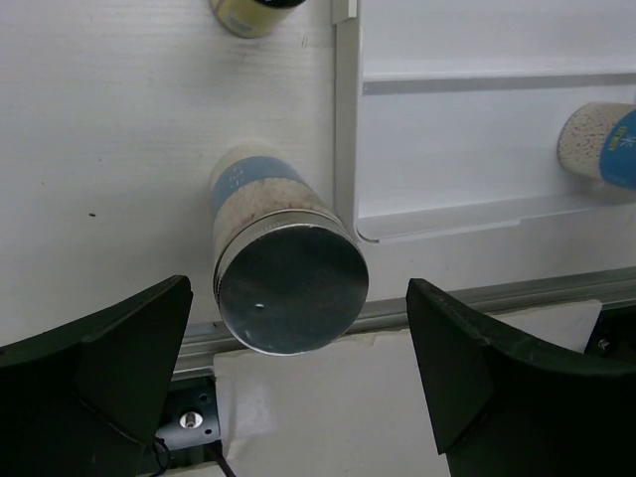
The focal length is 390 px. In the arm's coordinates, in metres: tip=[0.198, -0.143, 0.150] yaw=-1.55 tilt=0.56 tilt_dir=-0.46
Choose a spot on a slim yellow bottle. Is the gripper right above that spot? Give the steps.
Slim yellow bottle: at (250, 19)
Spot straight below the gripper: (296, 286)
Error right in the picture ~ -0.002 m
Error up in the picture ~ 0.099 m
Picture right, in the arm's axes = (cos(yaw), sin(yaw)) = (cos(-1.55), sin(-1.55)) = (0.021, -1.000)
Picture up, in the arm's axes = (-sin(yaw), cos(yaw)) = (1.000, 0.021)
Move = error right * picture right + error up * picture up = -0.002 * (0.021, -1.000) + 0.099 * (1.000, 0.021) = (0.099, 0.004) m
Target = tip + move = (0.198, -0.143) + (0.099, 0.004) = (0.297, -0.139) m
Distance to move = sqrt(0.099**2 + 0.004**2) = 0.099 m
Lined up (within 0.02 m)? 0.099 >= 0.02, so no
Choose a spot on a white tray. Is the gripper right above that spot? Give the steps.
White tray: at (458, 91)
Spot straight below the gripper: (296, 286)
Error right in the picture ~ 0.153 m
Error up in the picture ~ 0.066 m
Picture right, in the arm's axes = (cos(yaw), sin(yaw)) = (cos(-1.55), sin(-1.55)) = (0.021, -1.000)
Picture up, in the arm's axes = (-sin(yaw), cos(yaw)) = (1.000, 0.021)
Move = error right * picture right + error up * picture up = 0.153 * (0.021, -1.000) + 0.066 * (1.000, 0.021) = (0.069, -0.152) m
Target = tip + move = (0.198, -0.143) + (0.069, -0.152) = (0.267, -0.295) m
Distance to move = sqrt(0.069**2 + (-0.152)**2) = 0.167 m
Lined up (within 0.02 m)? 0.167 >= 0.02, so no
